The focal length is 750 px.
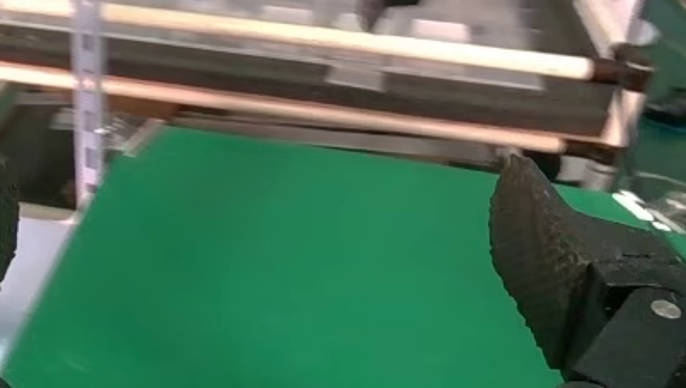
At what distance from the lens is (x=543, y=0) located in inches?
49.45

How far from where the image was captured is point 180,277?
64.9cm

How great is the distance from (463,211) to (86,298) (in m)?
0.387

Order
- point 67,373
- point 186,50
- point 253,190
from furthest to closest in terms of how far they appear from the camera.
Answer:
point 186,50 > point 253,190 > point 67,373

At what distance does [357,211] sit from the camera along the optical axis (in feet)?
2.505

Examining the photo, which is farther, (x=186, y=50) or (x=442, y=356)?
(x=186, y=50)

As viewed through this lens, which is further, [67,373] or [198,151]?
[198,151]

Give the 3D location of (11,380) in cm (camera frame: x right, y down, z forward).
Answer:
(-25.0, 14.2, 53.7)

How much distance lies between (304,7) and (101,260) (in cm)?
60.1

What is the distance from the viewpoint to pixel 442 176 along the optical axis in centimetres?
83.3

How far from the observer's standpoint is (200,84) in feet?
3.278

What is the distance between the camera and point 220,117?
3.465 ft

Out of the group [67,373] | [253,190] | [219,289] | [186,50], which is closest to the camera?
[67,373]

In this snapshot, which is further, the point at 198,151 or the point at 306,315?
the point at 198,151

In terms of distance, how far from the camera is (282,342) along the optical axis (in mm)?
614

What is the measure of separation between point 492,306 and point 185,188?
12.23 inches

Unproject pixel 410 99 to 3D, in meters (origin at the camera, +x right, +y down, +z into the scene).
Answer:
(0.086, -0.126, 1.015)

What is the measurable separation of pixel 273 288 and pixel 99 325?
15.4 cm

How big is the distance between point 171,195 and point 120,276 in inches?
4.80

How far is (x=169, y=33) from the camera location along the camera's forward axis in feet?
3.458

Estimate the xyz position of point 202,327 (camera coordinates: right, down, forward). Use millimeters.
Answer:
(-117, 110, 610)

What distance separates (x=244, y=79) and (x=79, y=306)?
489 mm

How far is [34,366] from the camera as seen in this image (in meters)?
0.549
